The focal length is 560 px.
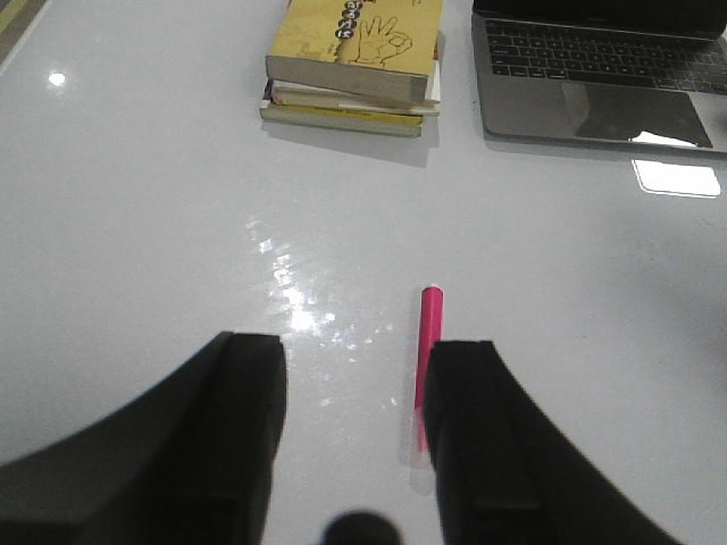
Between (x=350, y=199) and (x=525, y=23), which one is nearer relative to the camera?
(x=350, y=199)

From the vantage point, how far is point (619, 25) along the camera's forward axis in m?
0.661

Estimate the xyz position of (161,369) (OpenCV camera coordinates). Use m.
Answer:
(-0.136, 0.082, 0.375)

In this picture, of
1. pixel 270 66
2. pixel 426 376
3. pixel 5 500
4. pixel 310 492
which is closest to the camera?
pixel 5 500

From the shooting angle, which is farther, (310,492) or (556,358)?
(556,358)

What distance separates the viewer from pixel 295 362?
385 mm

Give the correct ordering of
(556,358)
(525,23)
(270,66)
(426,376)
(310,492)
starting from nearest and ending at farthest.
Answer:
(426,376)
(310,492)
(556,358)
(270,66)
(525,23)

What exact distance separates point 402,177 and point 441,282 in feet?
0.378

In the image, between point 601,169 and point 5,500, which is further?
point 601,169

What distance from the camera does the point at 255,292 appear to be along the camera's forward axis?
0.417 meters

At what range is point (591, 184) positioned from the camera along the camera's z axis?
512mm

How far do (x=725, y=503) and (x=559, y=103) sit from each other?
374 mm

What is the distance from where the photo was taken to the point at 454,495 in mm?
82

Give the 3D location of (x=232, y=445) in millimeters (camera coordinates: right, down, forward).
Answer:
(-20, 30, 83)

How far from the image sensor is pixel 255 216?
0.462 m

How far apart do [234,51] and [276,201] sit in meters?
0.217

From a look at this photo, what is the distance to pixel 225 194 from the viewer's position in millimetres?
474

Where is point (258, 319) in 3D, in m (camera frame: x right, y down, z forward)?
(-0.077, 0.052, 0.403)

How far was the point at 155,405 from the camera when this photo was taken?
0.085 meters

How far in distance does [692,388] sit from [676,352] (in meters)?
0.028

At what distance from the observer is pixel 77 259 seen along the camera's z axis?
1.388 feet

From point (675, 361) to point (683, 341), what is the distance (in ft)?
0.069

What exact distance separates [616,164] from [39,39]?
1.954 feet
